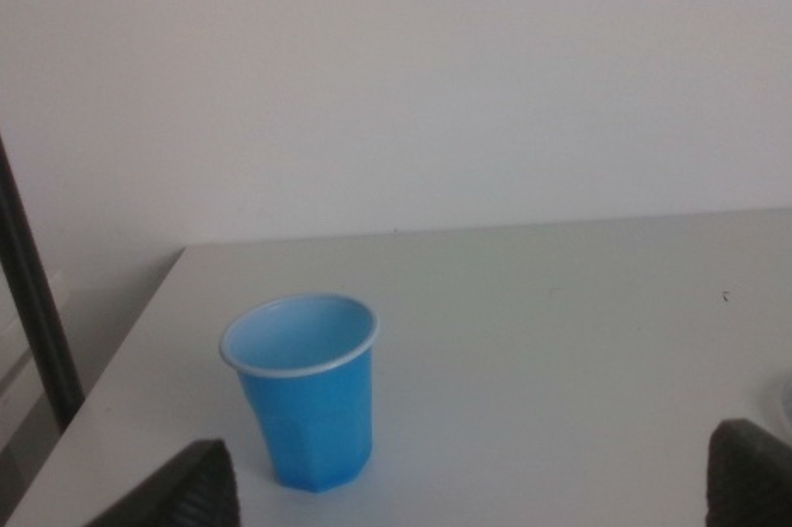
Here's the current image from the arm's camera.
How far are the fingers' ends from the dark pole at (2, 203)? That's about 0.376 m.
